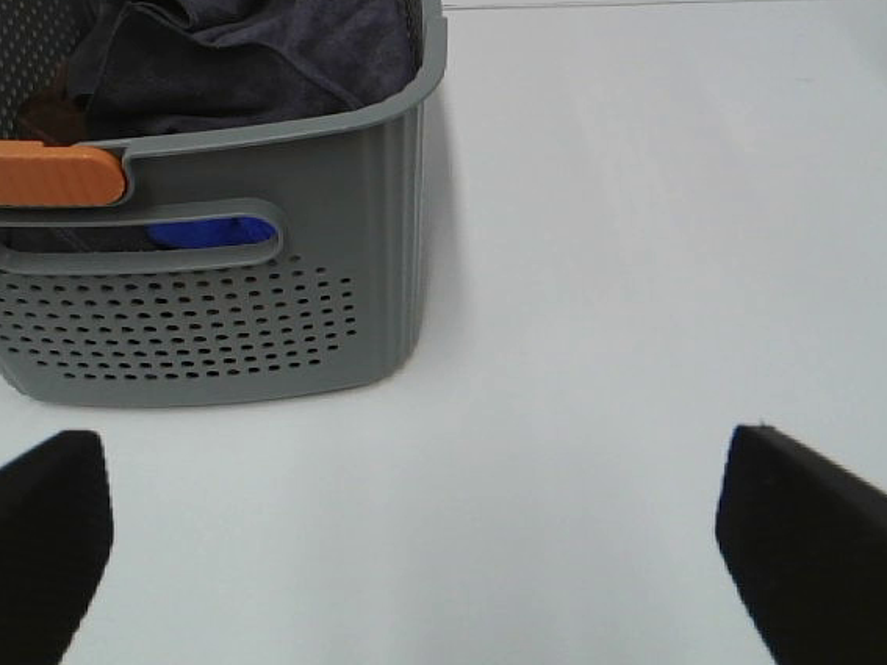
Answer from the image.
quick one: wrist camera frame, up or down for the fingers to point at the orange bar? up
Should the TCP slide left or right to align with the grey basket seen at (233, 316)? left
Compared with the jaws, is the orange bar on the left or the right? left
